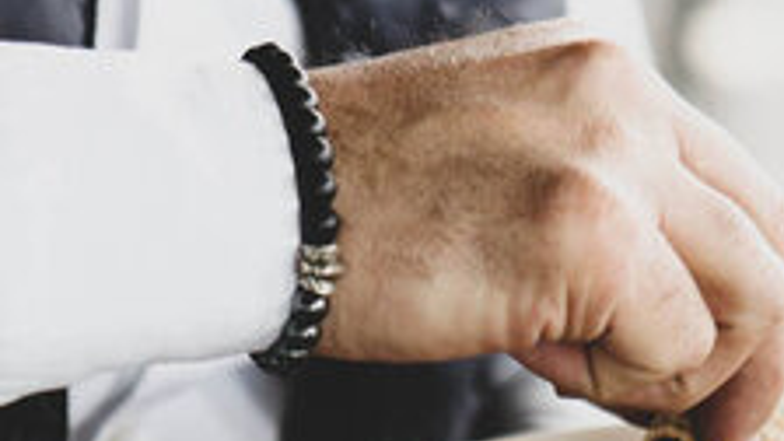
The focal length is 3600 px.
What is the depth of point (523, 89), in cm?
82.7
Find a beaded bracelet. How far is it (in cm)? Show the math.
Location: (313, 208)
Endpoints: (285, 50), (309, 351)
Size in the image = √((309 - 285)² + (351 - 50)²) = 302 px
Actual size ≈ 6.8 cm
Depth = focal length × actual size / size in the image = 3600 × 6.8 / 302 = 81.1 cm
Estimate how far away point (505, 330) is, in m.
0.828
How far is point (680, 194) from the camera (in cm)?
83.4
